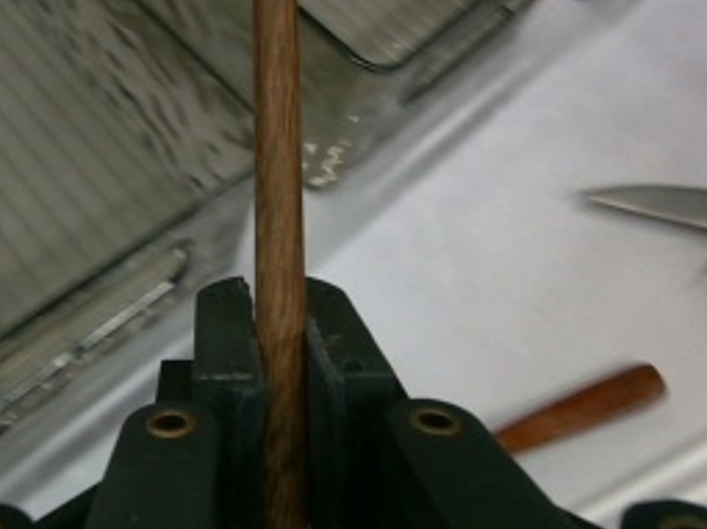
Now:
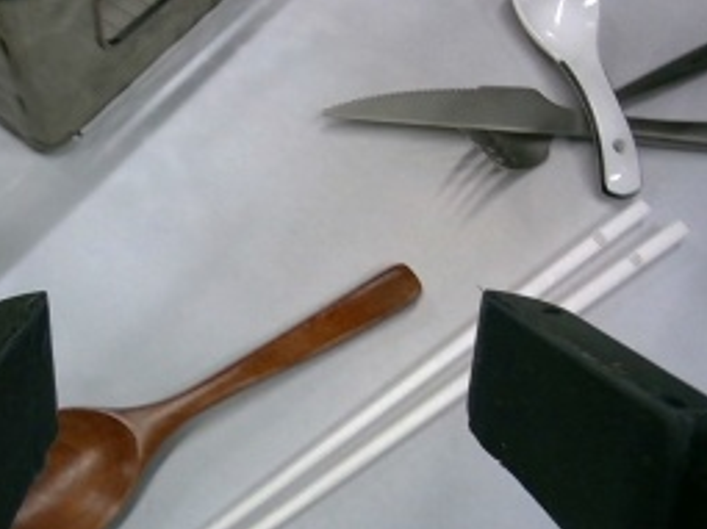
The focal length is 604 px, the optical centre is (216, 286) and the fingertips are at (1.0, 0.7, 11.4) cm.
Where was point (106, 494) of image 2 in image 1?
out of view
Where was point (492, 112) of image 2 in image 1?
out of view
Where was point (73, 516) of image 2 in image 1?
out of view
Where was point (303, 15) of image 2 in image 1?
[562, 85]
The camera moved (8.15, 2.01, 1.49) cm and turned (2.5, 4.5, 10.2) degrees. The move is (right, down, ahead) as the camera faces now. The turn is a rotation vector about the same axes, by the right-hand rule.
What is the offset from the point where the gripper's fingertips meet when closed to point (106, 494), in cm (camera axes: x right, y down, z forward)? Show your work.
Same point in image 1: out of view, so can't triangulate
Depth ≈ 18.1 cm
Right of the camera = (x − centre x) × depth ÷ focal length = (106 − 216) × 18.1 ÷ 604 = -3.3 cm
Down from the camera = (y − centre y) × depth ÷ focal length = (494 − 286) × 18.1 ÷ 604 = 6.2 cm
From the fingertips = (right, down, depth) − fingertips = (-3.3, 6.2, 18.1) − (1.0, 0.7, 11.4) = (-4.3, 5.5, 6.7) cm
Is that point where the fingertips would close? no
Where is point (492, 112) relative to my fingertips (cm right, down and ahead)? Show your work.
Same point in image 1: out of view, so can't triangulate
Depth ≈ 25.8 cm
Right of the camera = (x − centre x) × depth ÷ focal length = (492 − 216) × 25.8 ÷ 604 = 11.8 cm
Down from the camera = (y − centre y) × depth ÷ focal length = (112 − 286) × 25.8 ÷ 604 = -7.4 cm
From the fingertips = (right, down, depth) − fingertips = (11.8, -7.4, 25.8) − (1.0, 0.7, 11.4) = (10.8, -8.1, 14.4) cm
Is that point where the fingertips would close? no
